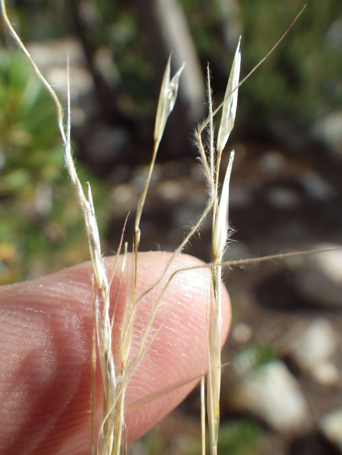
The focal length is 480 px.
> Looking at this photo, what's the depth of the pebble at column 273, row 398 (centimeters)?
47.8 cm
> I'm trying to figure out if the spot at column 313, row 281 or the spot at column 18, row 190 is closer to the camera. Which?
The spot at column 18, row 190
> Is the spot at column 183, row 290 at less than 40 cm from the camera? Reply YES or NO.
YES
> Compute the depth of the spot at column 84, row 271 in camera coordinates. Answer in centimeters.
28.1 cm
> Compute the norm of the vector from the pebble at column 273, row 398 to the spot at column 313, row 281. Answer in centimeters.
17.6 cm
> Distance of the spot at column 84, row 271 relative to the spot at column 183, row 290 (centimeters)?
5.9 cm
